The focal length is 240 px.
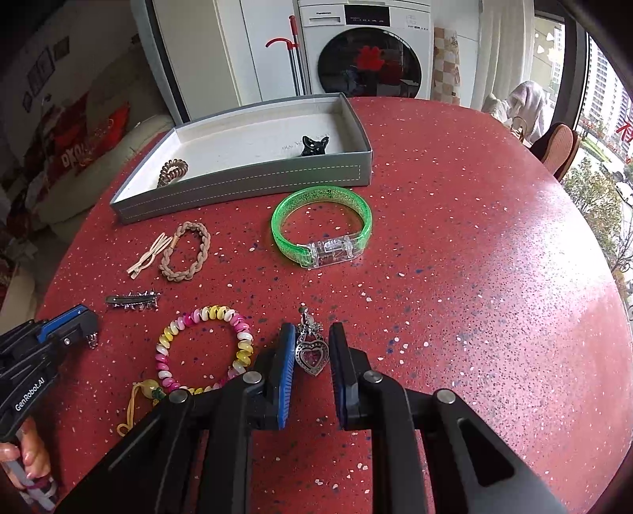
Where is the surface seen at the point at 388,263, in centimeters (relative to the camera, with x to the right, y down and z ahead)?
(5.3, -0.5, 15.9)

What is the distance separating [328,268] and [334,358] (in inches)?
3.03

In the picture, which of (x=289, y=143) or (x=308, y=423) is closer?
(x=308, y=423)

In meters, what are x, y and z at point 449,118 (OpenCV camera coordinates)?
(0.236, -0.257, 0.301)

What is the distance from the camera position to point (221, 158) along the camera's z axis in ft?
0.88

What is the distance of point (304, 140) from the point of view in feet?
0.73

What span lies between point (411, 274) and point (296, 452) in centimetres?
12.9

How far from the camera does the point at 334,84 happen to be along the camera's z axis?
0.90 meters

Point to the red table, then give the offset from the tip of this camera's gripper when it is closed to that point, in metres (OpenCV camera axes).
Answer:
[455,277], offset (0.099, -0.032, 0.017)

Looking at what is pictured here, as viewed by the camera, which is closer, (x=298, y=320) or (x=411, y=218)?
(x=298, y=320)

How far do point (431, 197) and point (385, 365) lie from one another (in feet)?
0.50

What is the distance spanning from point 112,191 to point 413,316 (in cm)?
47.4

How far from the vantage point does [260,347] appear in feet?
0.45

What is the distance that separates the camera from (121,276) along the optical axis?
0.18 m

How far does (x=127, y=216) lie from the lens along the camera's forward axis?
21.9 cm

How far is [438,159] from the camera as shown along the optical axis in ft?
0.74

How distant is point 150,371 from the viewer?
13.2cm

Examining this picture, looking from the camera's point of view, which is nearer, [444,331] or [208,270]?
[444,331]
